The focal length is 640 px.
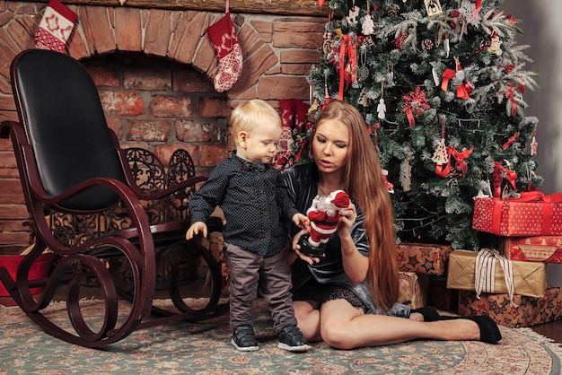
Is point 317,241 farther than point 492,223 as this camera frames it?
No

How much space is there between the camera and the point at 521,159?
9.64 feet

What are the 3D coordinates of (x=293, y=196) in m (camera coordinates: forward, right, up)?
(2.47, 0.05, -0.04)

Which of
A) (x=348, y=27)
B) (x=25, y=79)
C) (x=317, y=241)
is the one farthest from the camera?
(x=348, y=27)

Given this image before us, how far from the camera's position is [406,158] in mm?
2850

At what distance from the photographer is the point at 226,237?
89.1 inches

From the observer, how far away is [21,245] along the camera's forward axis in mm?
3375

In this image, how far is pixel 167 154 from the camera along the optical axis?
3.66 metres

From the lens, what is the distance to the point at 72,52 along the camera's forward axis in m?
3.29

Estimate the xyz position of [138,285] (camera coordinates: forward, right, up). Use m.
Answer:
(2.12, -0.47, -0.32)

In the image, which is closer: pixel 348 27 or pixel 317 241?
pixel 317 241

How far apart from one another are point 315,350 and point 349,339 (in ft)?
0.43

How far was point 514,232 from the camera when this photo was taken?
2621 mm

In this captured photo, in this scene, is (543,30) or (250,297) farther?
(543,30)

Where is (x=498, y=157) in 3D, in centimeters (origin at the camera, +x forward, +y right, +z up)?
(285, 96, 13)

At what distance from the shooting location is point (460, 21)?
9.27 feet

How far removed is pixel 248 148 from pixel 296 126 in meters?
1.08

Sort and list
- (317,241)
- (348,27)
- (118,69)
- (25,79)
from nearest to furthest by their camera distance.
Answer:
1. (317,241)
2. (25,79)
3. (348,27)
4. (118,69)

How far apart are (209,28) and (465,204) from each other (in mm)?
1565

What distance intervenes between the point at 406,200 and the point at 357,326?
3.30ft

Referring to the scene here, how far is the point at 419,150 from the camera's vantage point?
283 cm

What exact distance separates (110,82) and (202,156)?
25.6 inches

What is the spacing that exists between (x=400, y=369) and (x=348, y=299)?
39 centimetres
